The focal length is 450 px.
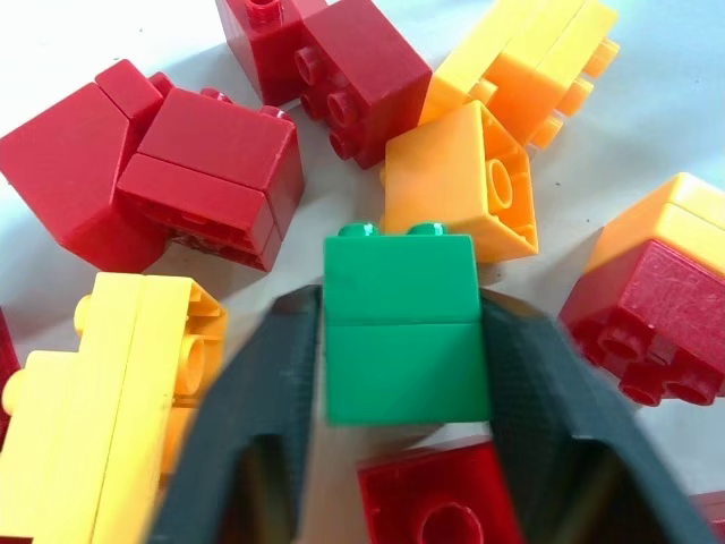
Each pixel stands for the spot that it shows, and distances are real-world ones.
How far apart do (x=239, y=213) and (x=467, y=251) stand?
2.01 inches

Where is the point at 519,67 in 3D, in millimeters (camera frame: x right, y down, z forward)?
(41, -54, 115)

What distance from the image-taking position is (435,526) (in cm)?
8.3

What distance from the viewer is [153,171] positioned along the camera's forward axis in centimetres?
10.1

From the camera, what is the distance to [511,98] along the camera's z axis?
122 millimetres

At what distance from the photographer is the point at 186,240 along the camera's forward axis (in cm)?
12.3

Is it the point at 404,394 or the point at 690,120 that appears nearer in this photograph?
the point at 404,394

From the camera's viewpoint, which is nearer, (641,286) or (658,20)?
(641,286)

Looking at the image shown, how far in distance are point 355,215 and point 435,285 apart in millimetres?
43

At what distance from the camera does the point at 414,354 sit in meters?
0.090

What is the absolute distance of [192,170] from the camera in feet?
0.334

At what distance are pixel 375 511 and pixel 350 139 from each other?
95 mm

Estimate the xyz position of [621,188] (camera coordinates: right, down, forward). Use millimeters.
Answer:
(77, -25, 132)

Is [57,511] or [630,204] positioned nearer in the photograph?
[57,511]

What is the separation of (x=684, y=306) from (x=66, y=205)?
137 mm

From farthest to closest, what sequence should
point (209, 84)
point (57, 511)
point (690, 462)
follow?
point (209, 84) → point (690, 462) → point (57, 511)

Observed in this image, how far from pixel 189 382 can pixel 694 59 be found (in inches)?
7.25

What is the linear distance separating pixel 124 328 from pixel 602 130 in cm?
14.4

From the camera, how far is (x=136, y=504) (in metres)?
0.078

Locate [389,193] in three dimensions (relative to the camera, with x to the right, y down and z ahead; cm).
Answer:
(0.7, -2.2, 12.1)

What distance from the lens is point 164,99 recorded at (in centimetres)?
11.2

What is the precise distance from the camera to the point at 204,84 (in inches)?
5.77

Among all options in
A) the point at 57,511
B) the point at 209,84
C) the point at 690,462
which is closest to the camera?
the point at 57,511
